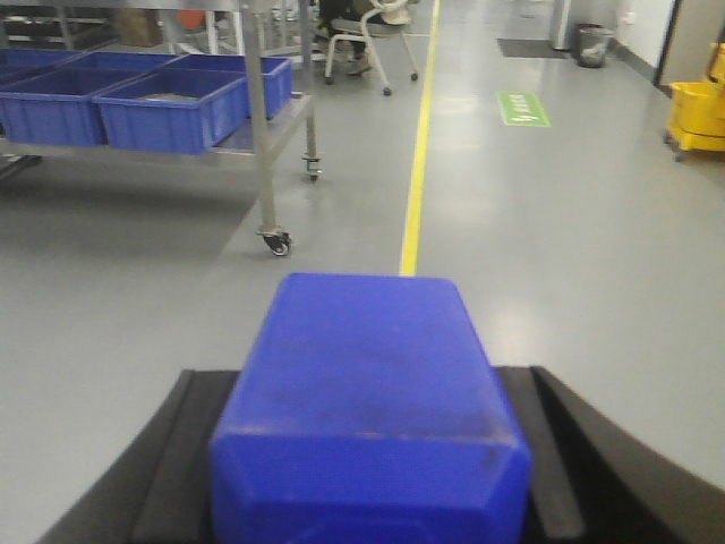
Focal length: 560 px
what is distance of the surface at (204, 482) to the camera Estimated at 0.084 m.
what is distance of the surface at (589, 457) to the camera Estimated at 0.078 m.
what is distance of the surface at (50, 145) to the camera Estimated at 1.817 m.
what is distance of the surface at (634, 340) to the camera Estimated at 1.680 m.
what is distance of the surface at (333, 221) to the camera Estimated at 2.260 m.
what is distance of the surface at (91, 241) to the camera Estimated at 2.079 m.
